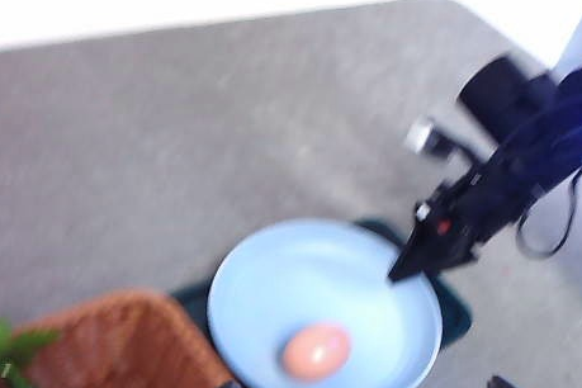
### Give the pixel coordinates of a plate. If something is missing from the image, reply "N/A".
(331, 269)

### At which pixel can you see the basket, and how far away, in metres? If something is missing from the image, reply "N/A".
(141, 356), 0.44 m

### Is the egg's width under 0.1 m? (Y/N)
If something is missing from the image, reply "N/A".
Y

